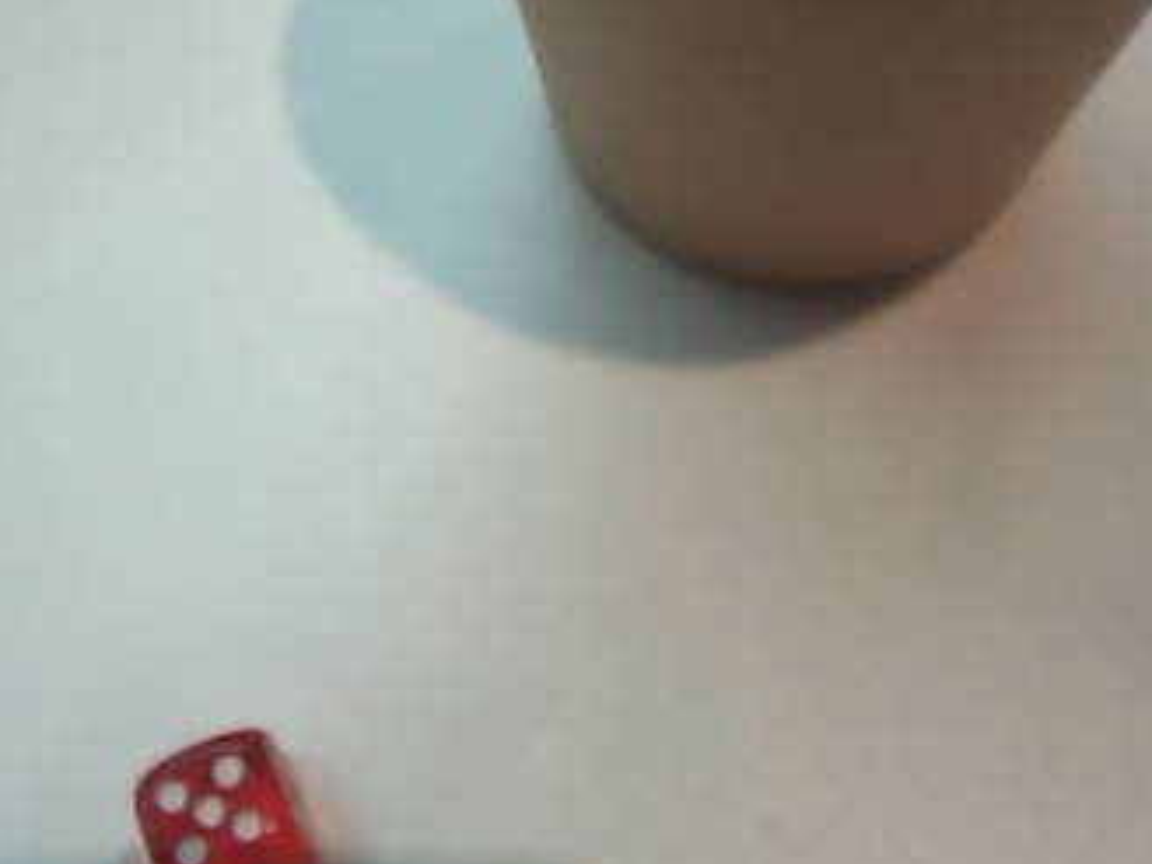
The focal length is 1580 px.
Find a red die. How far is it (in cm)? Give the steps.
Pixel: (222, 816)
Edges: (150, 860), (297, 801)
Size in pixels = sqrt((297 - 150)^2 + (860 - 801)^2) = 158 px
Physical size ≈ 1.2 cm
Distance = focal length * physical size / size in pixels = 1580 * 1.2 / 158 = 12.0 cm
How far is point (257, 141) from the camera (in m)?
0.170
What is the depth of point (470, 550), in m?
0.149
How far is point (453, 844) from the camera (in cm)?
13.9
